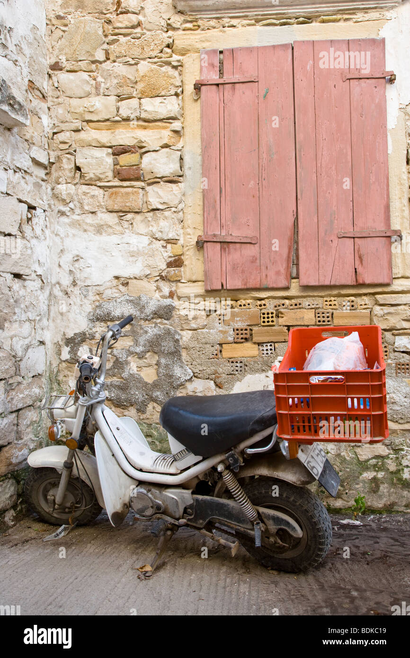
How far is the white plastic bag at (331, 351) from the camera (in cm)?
252.7
